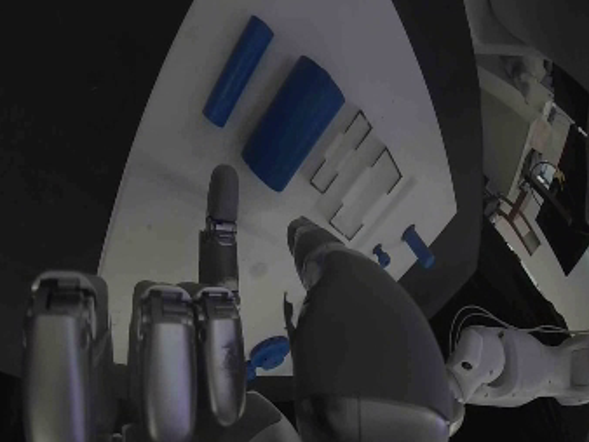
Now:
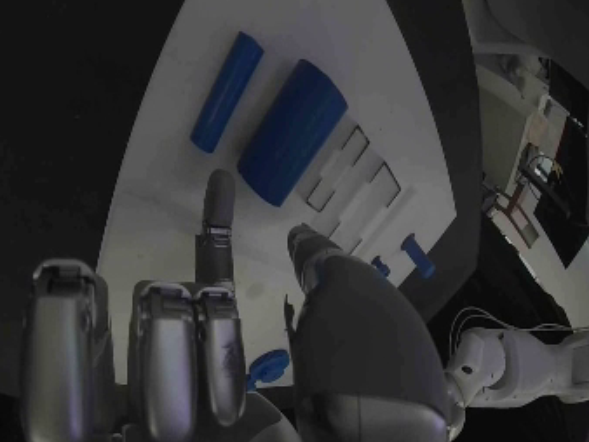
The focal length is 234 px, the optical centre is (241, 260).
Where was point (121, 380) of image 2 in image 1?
[121, 362]
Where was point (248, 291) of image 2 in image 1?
[252, 270]
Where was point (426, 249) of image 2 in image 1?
[427, 242]
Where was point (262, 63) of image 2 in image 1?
[272, 46]
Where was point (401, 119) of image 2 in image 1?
[403, 109]
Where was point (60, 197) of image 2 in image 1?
[72, 168]
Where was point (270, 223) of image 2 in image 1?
[274, 205]
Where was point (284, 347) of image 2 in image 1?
[285, 336]
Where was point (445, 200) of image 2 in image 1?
[446, 196]
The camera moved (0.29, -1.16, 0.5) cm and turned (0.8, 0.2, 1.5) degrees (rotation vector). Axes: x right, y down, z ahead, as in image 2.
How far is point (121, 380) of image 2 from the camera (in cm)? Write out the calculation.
Same point in image 1: (121, 362)
Lens distortion: too large to triangulate
Depth: about 24.1 cm
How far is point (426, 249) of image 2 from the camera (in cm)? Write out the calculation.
Same point in image 1: (427, 242)
Lens distortion: too large to triangulate
Depth: about 27.9 cm
